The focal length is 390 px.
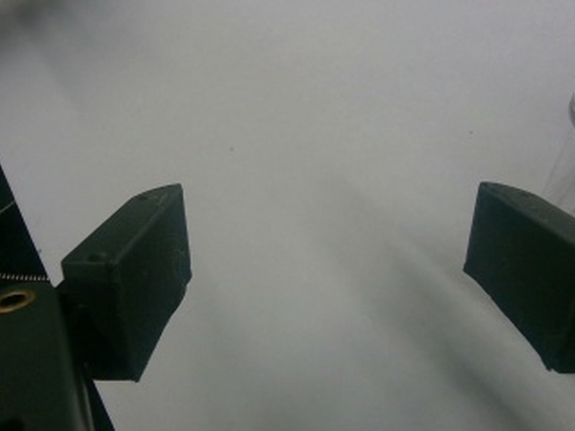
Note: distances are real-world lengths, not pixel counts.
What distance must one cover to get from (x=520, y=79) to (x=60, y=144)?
25.9 centimetres

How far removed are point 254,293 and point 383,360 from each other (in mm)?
57

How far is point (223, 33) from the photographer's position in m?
0.245

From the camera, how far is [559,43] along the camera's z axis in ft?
0.534

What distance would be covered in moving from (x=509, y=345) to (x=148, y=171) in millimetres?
184

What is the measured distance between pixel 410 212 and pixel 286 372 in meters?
0.077

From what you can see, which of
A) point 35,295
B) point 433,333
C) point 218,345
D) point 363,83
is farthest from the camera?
point 363,83

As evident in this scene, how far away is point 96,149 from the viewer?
23.6 centimetres

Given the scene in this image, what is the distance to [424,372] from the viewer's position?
0.417ft

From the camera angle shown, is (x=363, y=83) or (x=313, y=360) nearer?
(x=313, y=360)

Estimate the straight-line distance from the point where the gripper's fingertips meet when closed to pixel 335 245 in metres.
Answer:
0.047

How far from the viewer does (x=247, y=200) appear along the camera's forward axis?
183mm

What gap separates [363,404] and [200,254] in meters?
0.093

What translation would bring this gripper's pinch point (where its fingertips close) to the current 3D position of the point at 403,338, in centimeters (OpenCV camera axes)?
(2.7, 3.6, 2.2)

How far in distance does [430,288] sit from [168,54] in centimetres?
21.7

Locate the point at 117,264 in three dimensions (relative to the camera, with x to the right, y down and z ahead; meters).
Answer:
(-0.030, 0.009, 0.069)

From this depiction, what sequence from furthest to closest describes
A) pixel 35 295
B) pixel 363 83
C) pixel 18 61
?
pixel 18 61 > pixel 363 83 > pixel 35 295

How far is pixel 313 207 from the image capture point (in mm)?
169

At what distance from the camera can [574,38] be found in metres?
0.162

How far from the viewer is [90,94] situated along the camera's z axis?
0.265 meters

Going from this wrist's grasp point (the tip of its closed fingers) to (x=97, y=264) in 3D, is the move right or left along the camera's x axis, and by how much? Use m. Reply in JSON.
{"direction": "left", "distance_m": 0.045}

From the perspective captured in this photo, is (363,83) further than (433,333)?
Yes

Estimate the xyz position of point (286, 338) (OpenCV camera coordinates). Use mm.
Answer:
(0, 47, 148)

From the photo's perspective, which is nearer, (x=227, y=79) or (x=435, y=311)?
(x=435, y=311)

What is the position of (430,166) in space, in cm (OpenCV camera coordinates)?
(5.9, -2.0, 15.9)

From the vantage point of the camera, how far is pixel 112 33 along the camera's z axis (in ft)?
0.956

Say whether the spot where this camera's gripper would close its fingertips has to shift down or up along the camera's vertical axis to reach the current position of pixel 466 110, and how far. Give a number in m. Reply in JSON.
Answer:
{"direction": "up", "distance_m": 0.051}
